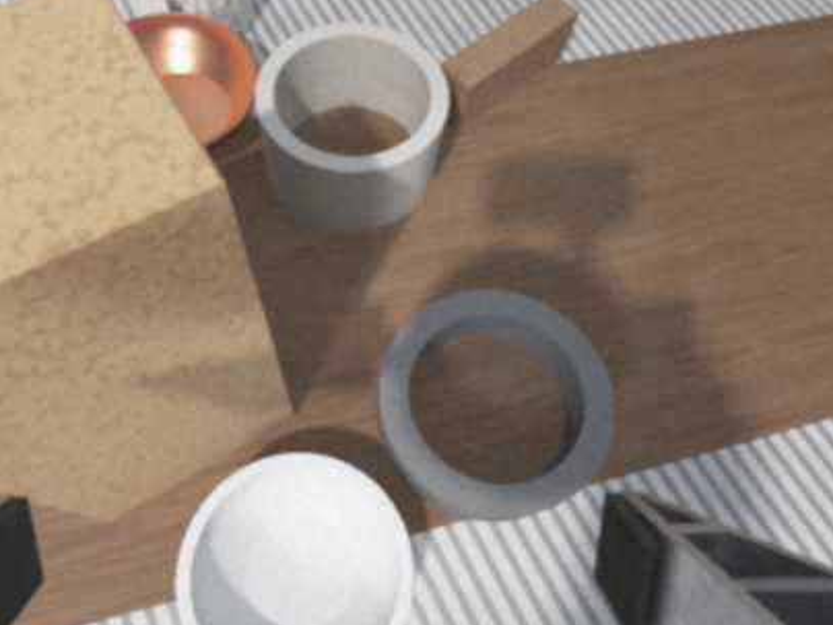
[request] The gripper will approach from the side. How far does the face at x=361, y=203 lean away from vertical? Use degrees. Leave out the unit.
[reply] 0
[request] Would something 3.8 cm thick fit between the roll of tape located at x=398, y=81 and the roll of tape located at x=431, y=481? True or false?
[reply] True.
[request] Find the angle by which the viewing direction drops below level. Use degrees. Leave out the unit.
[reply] 64
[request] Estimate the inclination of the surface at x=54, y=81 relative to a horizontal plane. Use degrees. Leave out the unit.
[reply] 0
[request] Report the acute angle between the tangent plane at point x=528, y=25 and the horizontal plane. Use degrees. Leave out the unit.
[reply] 0
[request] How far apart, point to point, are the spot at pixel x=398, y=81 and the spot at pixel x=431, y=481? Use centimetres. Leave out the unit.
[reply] 20.8
